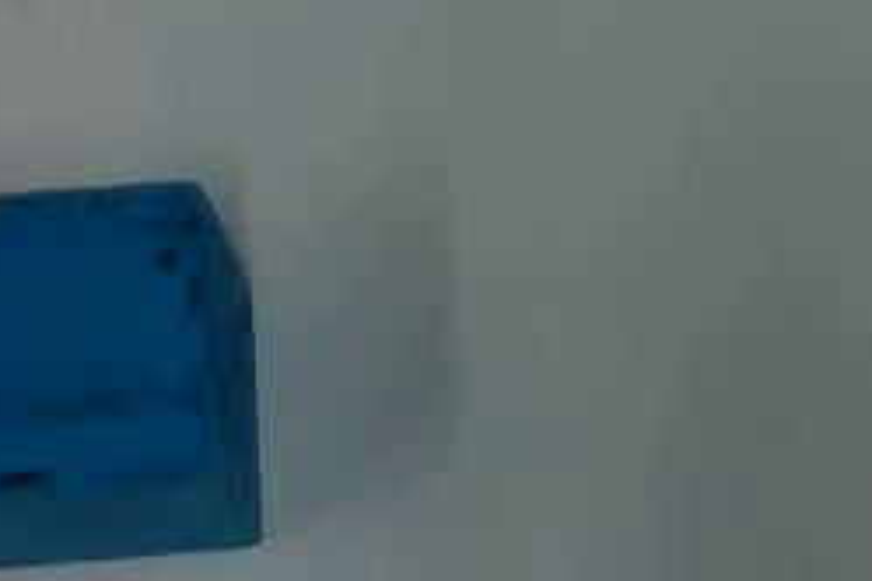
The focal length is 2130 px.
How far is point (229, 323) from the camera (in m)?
0.359
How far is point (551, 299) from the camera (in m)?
0.387
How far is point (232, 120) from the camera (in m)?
0.398
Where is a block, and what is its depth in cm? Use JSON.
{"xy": [71, 379], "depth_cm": 33.0}
